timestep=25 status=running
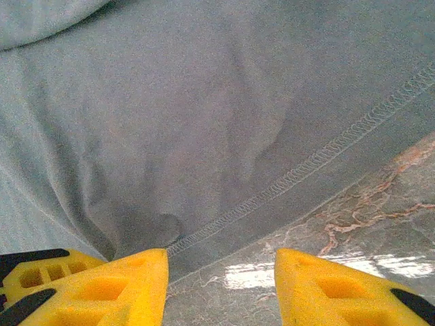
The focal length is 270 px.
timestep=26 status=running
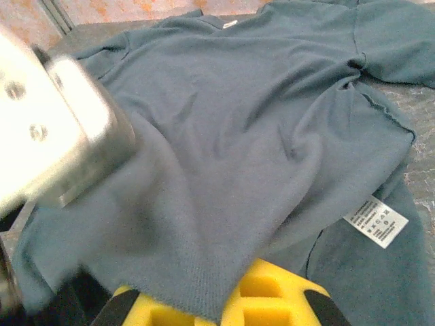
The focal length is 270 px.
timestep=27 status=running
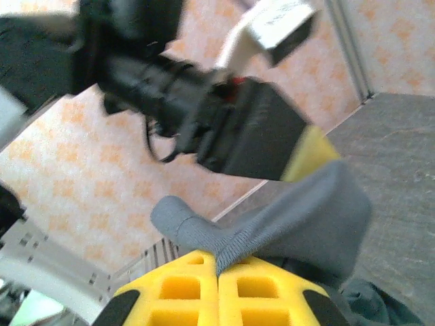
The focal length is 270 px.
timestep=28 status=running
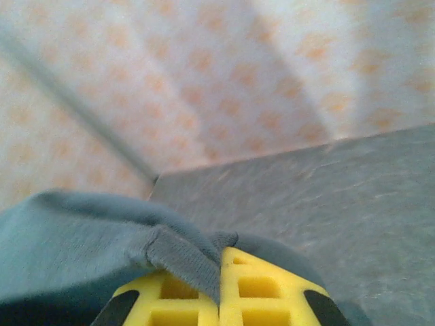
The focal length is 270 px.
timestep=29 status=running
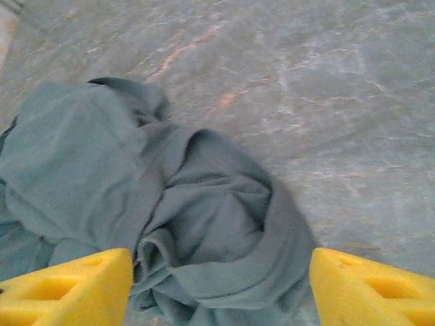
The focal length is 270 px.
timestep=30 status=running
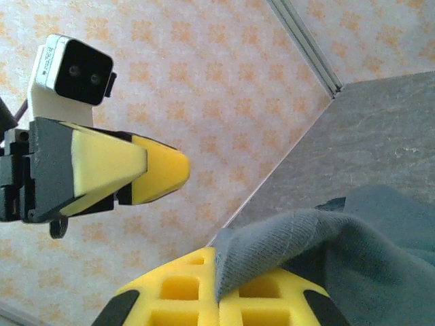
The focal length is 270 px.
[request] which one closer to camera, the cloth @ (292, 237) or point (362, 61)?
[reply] The cloth @ (292, 237).
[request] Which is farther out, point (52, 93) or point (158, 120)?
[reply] Point (158, 120).
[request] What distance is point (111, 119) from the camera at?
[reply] About 24.1 in.
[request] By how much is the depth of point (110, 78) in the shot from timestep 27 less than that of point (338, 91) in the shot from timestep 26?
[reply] 4.0 in.
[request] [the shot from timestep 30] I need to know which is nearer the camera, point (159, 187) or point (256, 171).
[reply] Point (159, 187).
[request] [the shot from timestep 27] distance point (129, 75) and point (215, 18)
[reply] About 19.6 in.
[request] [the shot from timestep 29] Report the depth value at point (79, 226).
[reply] About 10.2 in.
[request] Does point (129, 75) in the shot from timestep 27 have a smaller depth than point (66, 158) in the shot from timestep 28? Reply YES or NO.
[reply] YES.
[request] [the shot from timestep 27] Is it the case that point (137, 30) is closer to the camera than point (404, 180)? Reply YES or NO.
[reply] YES.
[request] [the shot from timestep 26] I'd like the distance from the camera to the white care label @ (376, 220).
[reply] About 9.1 in.
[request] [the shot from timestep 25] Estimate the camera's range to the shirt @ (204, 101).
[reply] About 5.8 in.
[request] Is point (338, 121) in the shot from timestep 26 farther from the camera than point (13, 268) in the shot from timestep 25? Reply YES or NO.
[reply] YES.
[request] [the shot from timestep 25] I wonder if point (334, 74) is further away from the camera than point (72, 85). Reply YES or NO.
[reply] NO.
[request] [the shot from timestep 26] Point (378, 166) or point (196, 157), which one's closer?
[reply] Point (378, 166).
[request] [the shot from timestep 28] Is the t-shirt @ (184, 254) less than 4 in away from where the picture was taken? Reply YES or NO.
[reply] YES.
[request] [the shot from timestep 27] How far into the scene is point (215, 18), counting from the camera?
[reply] About 24.2 in.
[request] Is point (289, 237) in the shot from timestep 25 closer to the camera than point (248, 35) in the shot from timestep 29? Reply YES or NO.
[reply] YES.
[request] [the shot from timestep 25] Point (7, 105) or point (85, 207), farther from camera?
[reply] Point (7, 105).
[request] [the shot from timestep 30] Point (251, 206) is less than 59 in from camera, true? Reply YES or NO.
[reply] YES.
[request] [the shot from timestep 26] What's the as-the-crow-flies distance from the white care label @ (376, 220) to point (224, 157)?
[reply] About 6.5 in.
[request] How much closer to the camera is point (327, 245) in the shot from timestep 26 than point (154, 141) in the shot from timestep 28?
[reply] 22.2 in.
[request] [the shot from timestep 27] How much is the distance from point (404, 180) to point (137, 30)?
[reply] About 19.8 in.
